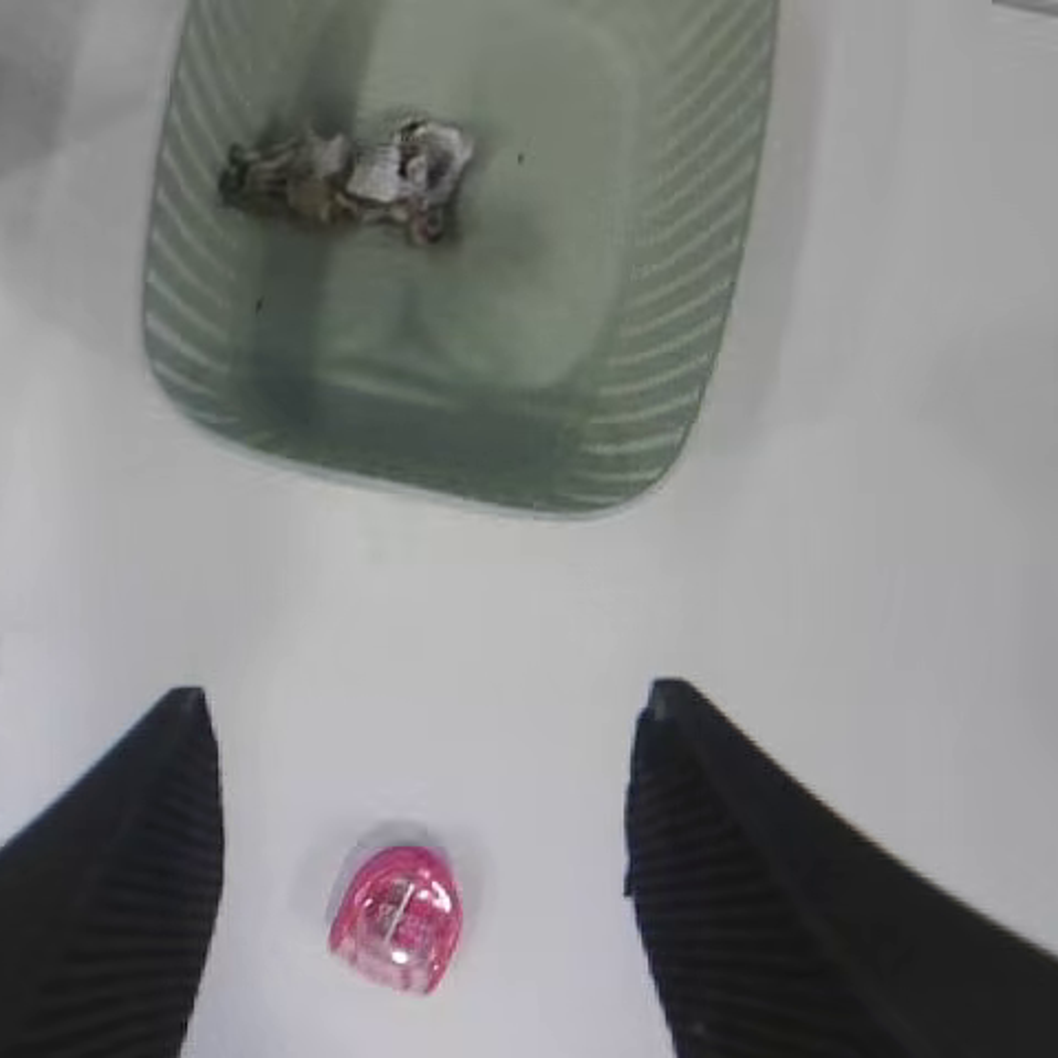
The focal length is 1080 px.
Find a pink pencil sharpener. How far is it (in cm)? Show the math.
Pixel: (400, 918)
Endpoints: (387, 986), (405, 842)
Apparent size = √((405 - 387)² + (986 - 842)²) = 145 px
True size ≈ 4.5 cm
Distance from the camera = focal length × true size / apparent size = 1080 × 4.5 / 145 = 33.5 cm
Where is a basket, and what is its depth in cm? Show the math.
Pixel: (671, 375)
Endpoints: (152, 193), (738, 266)
Apparent size = √((738 - 152)² + (266 - 193)²) = 591 px
True size ≈ 15.5 cm
Distance from the camera = focal length × true size / apparent size = 1080 × 15.5 / 591 = 28.3 cm
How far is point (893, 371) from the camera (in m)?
0.38
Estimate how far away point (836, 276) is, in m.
0.38
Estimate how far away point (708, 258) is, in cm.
30.4
